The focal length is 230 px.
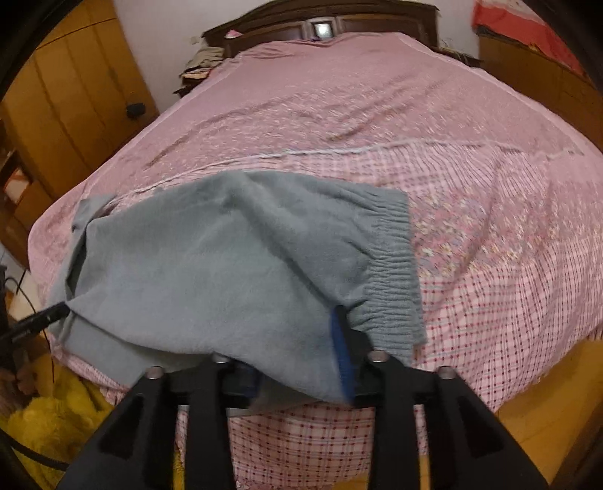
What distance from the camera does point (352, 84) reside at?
36.9cm

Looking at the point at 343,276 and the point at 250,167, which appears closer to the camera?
the point at 343,276

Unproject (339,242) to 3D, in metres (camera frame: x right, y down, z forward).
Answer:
(0.022, -0.007, 0.132)

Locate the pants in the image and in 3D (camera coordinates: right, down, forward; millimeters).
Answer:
[211, 264], at (-61, 7, 149)

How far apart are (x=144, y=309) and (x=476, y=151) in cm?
37.9

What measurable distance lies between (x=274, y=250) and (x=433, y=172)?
175 millimetres

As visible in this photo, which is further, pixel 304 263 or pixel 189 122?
pixel 189 122

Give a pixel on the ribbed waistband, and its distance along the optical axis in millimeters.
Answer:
[392,279], 122 millimeters

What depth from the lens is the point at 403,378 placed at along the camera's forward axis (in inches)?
2.47

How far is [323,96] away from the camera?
344 millimetres

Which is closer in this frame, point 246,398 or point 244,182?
point 246,398

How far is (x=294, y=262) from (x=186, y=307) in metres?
0.076

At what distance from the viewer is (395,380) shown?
62mm

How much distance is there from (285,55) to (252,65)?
0.222 m

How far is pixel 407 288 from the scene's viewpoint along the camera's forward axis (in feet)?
0.390

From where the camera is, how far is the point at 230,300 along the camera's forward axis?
12.8cm

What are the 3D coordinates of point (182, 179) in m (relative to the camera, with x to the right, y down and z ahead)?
(-0.169, -0.106, 0.284)

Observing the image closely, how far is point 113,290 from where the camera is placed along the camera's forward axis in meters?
0.170

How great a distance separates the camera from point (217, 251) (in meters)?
0.153
